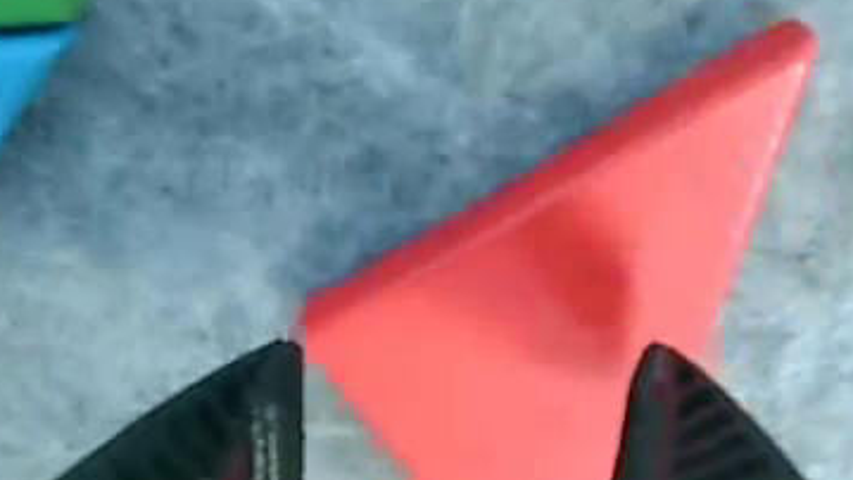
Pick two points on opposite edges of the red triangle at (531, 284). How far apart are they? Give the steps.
Actual size ≈ 3.8 cm
Opposite edges: (414, 241), (707, 351)
Apparent size = √((707 - 414)² + (351 - 241)²) = 313 px
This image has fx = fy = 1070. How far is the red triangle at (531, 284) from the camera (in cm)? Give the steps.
Distance from the camera = focal length × actual size / apparent size = 1070 × 3.8 / 313 = 13.0 cm
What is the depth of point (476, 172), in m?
0.128
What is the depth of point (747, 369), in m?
0.139
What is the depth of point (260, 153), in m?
0.128
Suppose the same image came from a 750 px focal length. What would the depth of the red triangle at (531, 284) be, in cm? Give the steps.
Distance from the camera = focal length × actual size / apparent size = 750 × 3.8 / 313 = 9.1 cm
